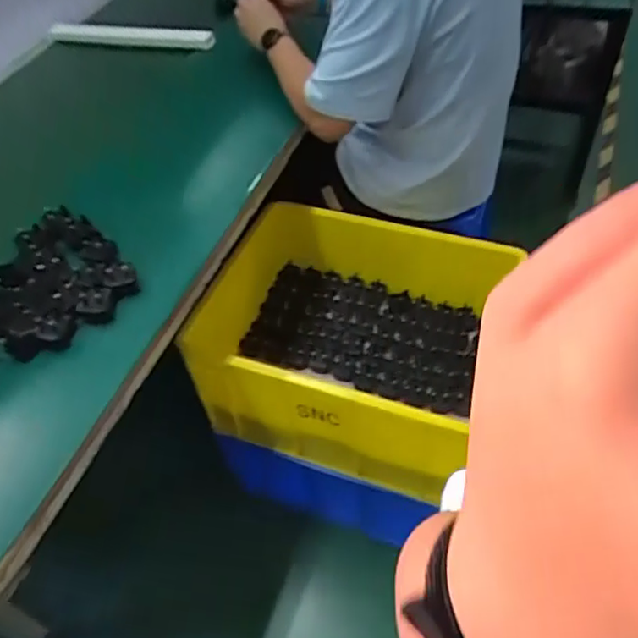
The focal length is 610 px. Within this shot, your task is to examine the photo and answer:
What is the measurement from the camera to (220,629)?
124.5 cm

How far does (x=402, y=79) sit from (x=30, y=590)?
3.748ft

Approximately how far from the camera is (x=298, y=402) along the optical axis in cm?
106.5

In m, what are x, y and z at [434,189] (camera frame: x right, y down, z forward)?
(0.235, -0.263, 1.243)

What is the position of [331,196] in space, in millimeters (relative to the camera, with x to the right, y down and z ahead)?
(28, -276, 1376)

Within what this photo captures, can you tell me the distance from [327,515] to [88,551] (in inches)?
18.55

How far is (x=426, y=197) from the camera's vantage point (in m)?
1.282

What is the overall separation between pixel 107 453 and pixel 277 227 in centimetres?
53.5

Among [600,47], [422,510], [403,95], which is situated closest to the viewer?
[403,95]

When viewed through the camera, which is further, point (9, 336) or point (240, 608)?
point (240, 608)

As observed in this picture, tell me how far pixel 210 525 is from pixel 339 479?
27.7 cm

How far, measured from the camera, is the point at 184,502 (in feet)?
3.937

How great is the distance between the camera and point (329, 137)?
3.838 ft

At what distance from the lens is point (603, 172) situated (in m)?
2.004

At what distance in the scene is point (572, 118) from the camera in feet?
5.683

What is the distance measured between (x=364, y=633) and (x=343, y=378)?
1.690ft

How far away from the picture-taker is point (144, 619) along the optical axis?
1.230 m

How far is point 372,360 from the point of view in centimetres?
120.0

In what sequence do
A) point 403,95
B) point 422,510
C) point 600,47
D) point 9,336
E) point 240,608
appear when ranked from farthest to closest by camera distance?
point 600,47 → point 240,608 → point 422,510 → point 403,95 → point 9,336

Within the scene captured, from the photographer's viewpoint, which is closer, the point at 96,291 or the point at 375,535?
the point at 96,291

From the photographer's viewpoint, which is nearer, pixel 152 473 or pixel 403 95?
pixel 403 95

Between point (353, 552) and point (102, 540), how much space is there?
0.497m

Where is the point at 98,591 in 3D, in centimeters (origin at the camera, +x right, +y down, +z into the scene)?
(-43.3, 53.4, 119.8)
